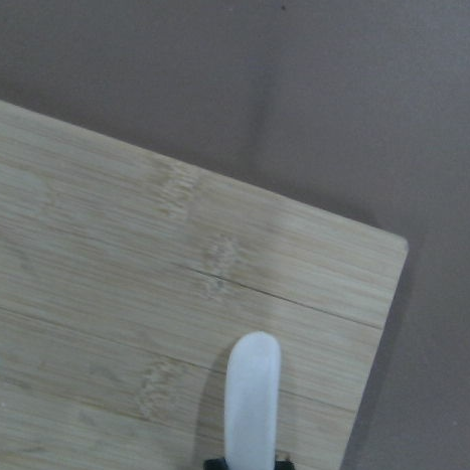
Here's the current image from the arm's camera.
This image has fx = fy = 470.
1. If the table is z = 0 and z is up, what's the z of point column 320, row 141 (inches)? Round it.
approx. 0 inches
